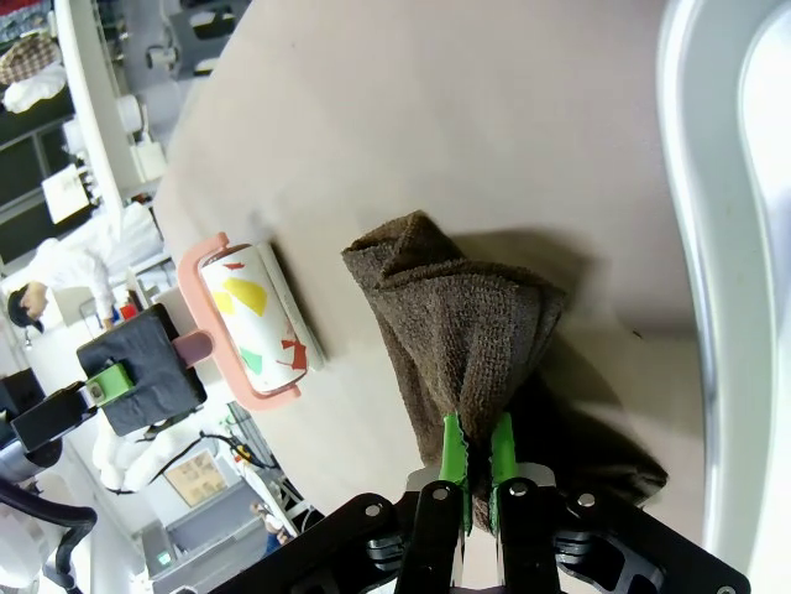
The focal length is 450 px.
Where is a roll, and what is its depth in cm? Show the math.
Pixel: (270, 349)
Edges: (223, 255), (288, 384)
Apparent span = √((288 − 223)² + (384 − 255)²) = 144 px
Real span ≈ 10.1 cm
Distance from the camera = focal length × real span ÷ apparent span = 450 × 10.1 ÷ 144 = 31.6 cm
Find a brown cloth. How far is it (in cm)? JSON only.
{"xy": [465, 324], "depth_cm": 13.1}
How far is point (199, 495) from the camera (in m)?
2.707
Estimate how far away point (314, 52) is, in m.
0.191
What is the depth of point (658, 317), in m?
0.123
